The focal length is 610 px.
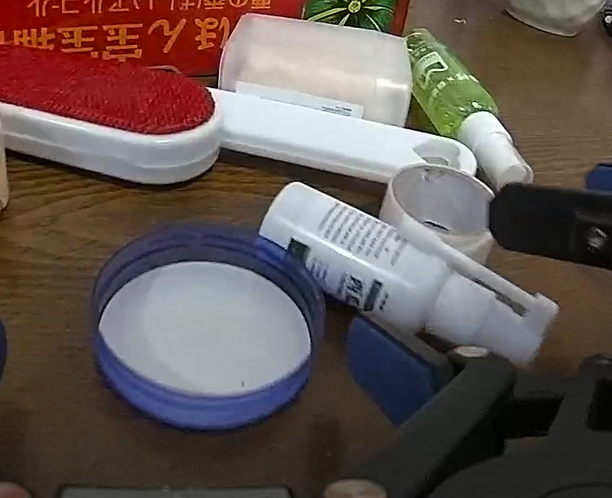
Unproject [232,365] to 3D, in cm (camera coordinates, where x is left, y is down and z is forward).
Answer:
(2.0, 3.3, 17.1)

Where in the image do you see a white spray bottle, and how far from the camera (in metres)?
(395, 267), 0.184 metres

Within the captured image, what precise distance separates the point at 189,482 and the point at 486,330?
96mm

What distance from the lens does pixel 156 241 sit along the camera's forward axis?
195mm

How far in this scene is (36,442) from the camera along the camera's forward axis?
0.474ft

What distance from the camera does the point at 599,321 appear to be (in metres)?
0.22

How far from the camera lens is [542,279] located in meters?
0.23

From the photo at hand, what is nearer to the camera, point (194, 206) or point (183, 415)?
point (183, 415)

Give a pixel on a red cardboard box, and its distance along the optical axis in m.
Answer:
(101, 10), 0.261 m

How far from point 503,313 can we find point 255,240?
8.3 cm

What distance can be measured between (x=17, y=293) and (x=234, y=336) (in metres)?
0.07

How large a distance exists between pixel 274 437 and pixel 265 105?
0.14 metres

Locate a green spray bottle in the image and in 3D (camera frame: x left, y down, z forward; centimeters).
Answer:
[457, 91], at (-7.6, -7.4, 28.5)

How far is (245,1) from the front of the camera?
11.32 inches

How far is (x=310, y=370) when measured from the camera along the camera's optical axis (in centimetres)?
18.0

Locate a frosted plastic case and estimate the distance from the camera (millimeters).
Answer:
[314,71], 257 millimeters

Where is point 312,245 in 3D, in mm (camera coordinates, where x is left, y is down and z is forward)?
(-2, -1, 190)

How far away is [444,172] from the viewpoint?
0.23m

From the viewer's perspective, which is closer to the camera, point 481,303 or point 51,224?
point 481,303

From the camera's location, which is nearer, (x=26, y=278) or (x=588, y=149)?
(x=26, y=278)

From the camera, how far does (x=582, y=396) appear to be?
90 millimetres

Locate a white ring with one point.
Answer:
[436,206]

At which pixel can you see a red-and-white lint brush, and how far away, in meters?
(101, 116), 0.215 meters
